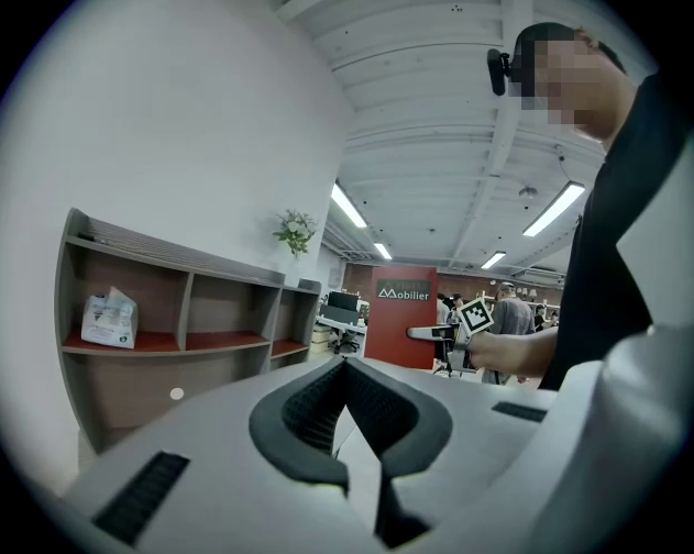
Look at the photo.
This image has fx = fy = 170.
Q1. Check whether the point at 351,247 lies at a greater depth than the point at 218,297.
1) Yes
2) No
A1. 1) Yes

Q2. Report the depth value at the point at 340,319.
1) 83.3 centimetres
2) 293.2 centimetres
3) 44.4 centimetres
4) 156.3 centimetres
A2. 2) 293.2 centimetres

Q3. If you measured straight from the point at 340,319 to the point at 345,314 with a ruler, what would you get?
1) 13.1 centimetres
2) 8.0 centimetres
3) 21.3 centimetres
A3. 1) 13.1 centimetres

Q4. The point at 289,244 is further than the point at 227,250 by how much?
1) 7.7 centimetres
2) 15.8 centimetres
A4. 2) 15.8 centimetres

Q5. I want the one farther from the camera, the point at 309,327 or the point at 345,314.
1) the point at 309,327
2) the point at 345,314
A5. 2) the point at 345,314

